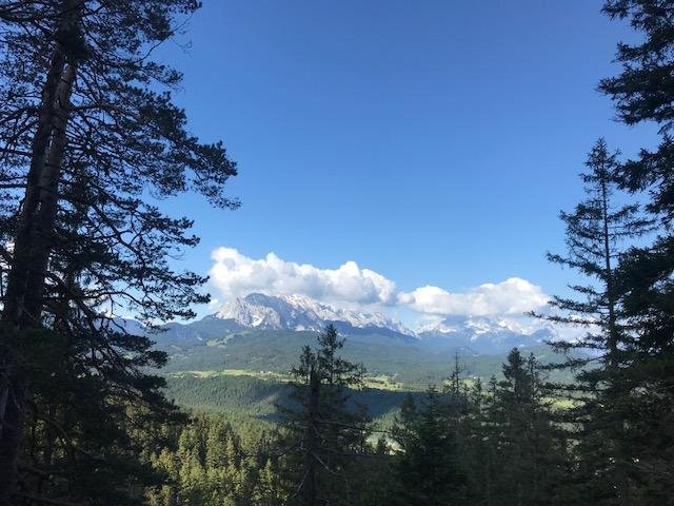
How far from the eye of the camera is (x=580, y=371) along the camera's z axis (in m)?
17.8

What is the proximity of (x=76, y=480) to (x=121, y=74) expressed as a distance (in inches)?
302

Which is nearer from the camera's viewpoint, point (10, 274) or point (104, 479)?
point (10, 274)

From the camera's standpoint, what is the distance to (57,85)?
26.9 feet

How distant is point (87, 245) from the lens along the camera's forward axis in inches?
346

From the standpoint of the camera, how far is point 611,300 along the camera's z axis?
16.8 meters

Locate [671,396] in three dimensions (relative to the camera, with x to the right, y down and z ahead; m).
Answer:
(6.17, 2.65, 8.73)

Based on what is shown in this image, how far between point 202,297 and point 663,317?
10.4 meters

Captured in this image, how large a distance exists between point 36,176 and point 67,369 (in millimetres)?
3318

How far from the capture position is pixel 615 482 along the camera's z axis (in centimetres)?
1670

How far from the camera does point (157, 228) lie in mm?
9328

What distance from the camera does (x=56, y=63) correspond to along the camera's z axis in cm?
805

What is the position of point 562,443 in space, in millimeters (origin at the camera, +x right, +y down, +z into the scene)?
(12626, 10624, 26422)

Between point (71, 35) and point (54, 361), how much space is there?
4.70 meters

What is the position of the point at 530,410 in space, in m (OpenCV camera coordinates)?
(11.54, 9.40, 28.23)

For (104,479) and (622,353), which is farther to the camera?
(622,353)

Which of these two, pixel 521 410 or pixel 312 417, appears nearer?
pixel 312 417

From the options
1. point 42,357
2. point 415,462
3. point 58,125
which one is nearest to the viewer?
point 42,357

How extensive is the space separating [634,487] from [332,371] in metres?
15.3

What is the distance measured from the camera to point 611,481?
17062 millimetres

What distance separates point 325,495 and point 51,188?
19.7m

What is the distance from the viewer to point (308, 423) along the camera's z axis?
1443cm

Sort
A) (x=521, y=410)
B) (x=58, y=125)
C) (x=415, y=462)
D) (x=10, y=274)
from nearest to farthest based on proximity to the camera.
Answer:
(x=10, y=274)
(x=58, y=125)
(x=415, y=462)
(x=521, y=410)
